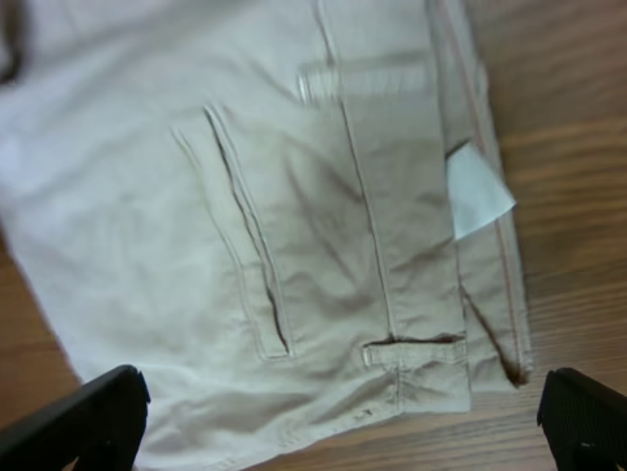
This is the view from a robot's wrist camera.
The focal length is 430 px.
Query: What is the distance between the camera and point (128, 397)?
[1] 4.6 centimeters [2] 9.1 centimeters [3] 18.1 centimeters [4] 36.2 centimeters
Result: 2
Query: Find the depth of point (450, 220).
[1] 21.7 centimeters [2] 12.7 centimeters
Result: 1
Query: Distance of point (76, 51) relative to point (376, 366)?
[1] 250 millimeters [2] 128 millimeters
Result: 1
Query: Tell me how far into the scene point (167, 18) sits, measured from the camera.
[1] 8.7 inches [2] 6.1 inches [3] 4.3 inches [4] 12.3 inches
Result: 1
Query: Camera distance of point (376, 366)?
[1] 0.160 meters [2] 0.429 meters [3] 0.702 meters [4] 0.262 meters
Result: 4
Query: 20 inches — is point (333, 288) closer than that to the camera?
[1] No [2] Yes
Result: 2
